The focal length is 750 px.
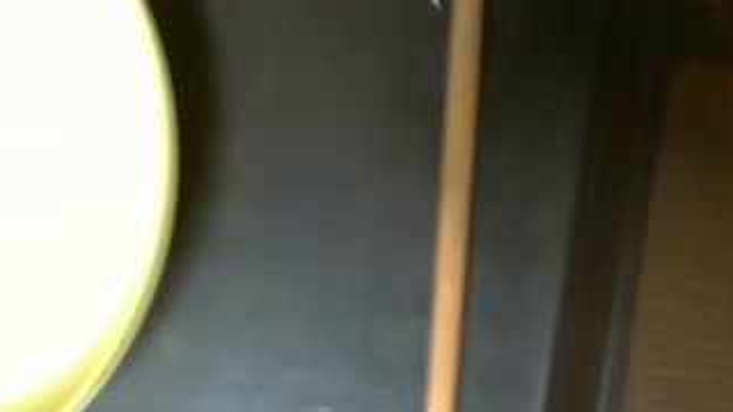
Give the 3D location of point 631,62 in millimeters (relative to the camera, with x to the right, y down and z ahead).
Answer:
(65, -35, 186)

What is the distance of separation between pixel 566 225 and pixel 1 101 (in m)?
0.151

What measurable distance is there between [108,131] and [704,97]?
150 millimetres

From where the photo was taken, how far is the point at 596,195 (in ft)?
0.612

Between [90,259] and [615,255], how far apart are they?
0.135 metres

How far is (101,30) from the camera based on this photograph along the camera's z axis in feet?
0.610

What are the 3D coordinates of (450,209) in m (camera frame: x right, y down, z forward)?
(0.021, 0.001, 0.187)

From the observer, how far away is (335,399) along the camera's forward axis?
0.193 meters

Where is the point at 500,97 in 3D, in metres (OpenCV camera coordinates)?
(0.033, -0.027, 0.187)

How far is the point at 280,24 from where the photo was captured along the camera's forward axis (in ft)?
0.626

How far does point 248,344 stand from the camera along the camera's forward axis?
0.194 meters

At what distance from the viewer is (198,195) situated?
0.194 m

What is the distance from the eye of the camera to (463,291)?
0.618ft

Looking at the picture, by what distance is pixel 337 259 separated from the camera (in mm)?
192

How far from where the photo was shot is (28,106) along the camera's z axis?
19.5cm

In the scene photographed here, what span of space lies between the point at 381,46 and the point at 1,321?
12.5 cm

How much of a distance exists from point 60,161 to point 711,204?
0.548 feet

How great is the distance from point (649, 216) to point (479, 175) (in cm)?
4.4
